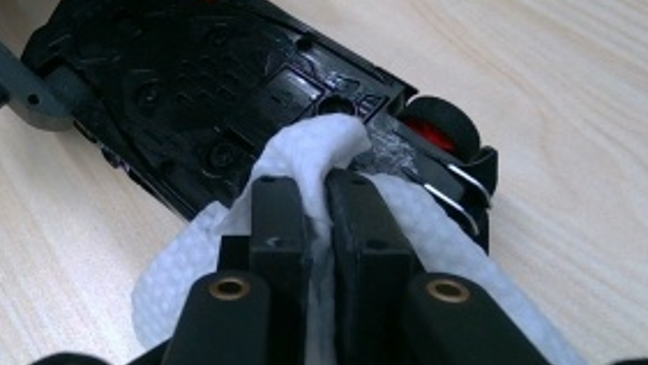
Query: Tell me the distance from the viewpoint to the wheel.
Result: Around 117 mm
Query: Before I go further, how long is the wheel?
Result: Around 20 mm
